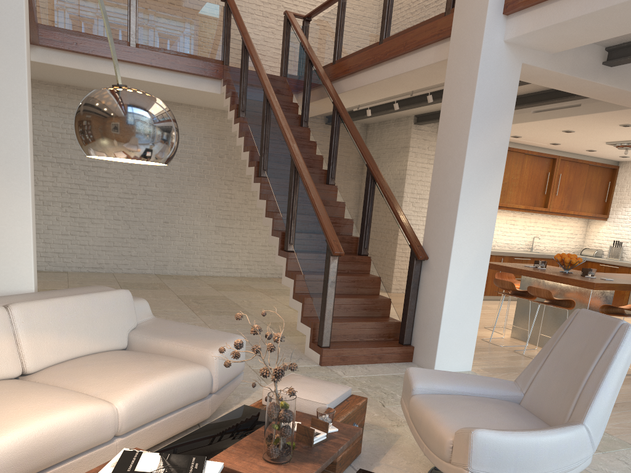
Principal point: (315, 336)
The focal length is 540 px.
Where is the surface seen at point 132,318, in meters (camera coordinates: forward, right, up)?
(3.60, -1.23, 0.12)

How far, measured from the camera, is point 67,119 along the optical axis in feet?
27.2

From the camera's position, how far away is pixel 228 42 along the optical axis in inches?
297

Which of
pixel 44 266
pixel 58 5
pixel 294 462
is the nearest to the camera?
pixel 294 462

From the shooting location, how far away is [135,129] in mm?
1592

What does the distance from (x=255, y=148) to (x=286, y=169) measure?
119 centimetres

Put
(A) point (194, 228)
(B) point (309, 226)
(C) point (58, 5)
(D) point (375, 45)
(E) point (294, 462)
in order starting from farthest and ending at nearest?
(A) point (194, 228) → (C) point (58, 5) → (D) point (375, 45) → (B) point (309, 226) → (E) point (294, 462)

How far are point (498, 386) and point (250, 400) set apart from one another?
172cm

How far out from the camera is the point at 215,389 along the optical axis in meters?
3.37

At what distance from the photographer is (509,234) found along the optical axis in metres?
10.5

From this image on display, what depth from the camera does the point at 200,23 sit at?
744 cm

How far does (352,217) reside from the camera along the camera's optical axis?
20.4 feet

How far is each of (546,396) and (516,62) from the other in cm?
312

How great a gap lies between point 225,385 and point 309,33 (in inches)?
258

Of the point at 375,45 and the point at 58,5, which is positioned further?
the point at 58,5

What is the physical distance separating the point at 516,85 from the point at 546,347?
2.71m

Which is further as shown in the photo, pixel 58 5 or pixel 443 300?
pixel 58 5

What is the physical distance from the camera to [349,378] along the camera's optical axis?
15.1 feet

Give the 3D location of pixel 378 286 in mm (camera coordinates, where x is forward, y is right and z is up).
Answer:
(5810, 683, 540)

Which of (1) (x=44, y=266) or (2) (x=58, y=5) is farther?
(1) (x=44, y=266)

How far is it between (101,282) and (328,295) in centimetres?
471

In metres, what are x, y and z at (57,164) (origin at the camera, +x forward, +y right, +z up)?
(8.40, -4.03, 2.69)

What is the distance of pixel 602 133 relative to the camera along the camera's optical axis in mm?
7866
